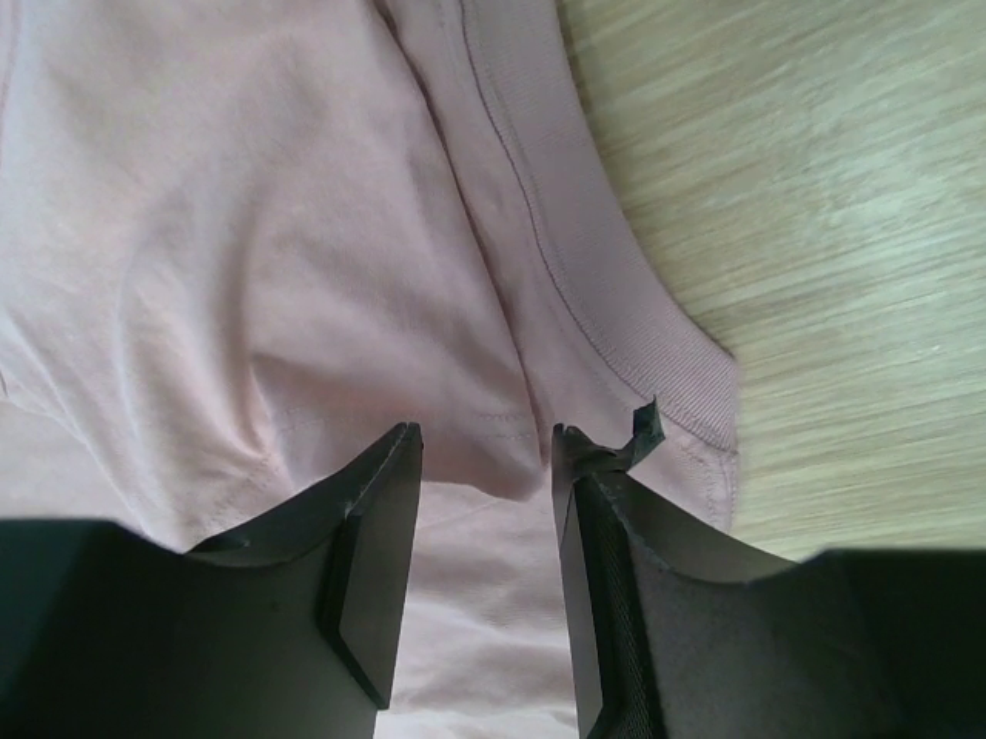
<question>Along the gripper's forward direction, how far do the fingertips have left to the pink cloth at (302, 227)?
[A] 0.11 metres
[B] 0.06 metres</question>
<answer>B</answer>
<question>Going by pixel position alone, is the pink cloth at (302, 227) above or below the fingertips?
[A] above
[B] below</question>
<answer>A</answer>
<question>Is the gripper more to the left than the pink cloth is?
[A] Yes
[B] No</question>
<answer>B</answer>
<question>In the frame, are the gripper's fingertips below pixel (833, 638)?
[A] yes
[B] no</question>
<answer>B</answer>
